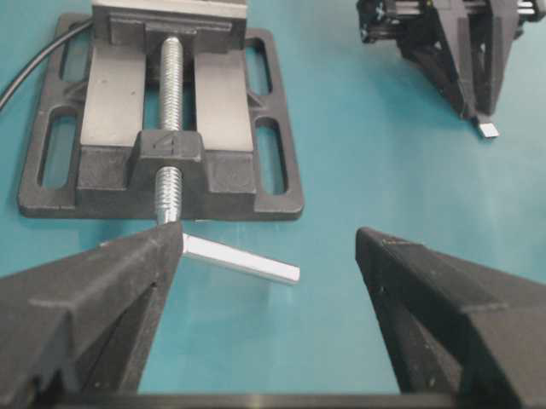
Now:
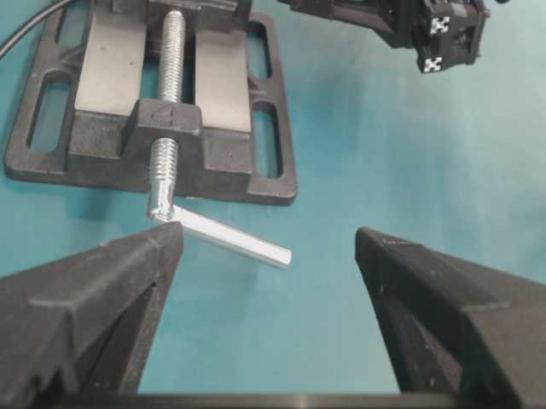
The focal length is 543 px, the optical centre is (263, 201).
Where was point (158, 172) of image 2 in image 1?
[163, 201]
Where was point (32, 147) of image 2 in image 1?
[44, 185]
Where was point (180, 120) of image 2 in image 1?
[181, 148]
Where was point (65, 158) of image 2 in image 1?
[74, 192]
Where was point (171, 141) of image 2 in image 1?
[173, 169]
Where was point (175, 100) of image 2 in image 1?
[176, 127]
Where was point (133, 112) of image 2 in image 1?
[136, 144]
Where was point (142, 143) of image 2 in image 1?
[147, 172]
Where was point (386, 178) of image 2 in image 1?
[392, 184]
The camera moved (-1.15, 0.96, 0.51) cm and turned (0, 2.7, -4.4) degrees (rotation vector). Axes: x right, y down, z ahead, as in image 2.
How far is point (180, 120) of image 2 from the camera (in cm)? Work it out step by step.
In image 1: (181, 148)
Lens distortion: small
Corrected for the turn = (181, 148) rotated by (0, -2.7, 4.4) degrees = (159, 140)
Shift in x = 159 - 180 = -21 px
Pixels from centre = 159 - 263 = -104 px
Depth = (focal length × move right - pixels from centre × move ahead) / shift = (543 × (-1.15) - (-104) × 0.51) / (-21) = (-624.45 - (-53.04)) / (-21) = -571.41 / (-21) = 27.2 cm
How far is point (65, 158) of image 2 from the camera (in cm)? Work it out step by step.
In image 1: (74, 192)
Lens distortion: small
Corrected for the turn = (74, 192) rotated by (0, -2.7, 4.4) degrees = (46, 176)
Shift in x = 46 - 65 = -19 px
Pixels from centre = 46 - 263 = -217 px
Depth = (focal length × move right - pixels from centre × move ahead) / shift = (543 × (-1.15) - (-217) × 0.51) / (-19) = (-624.45 - (-110.67)) / (-19) = -513.78 / (-19) = 27.0 cm
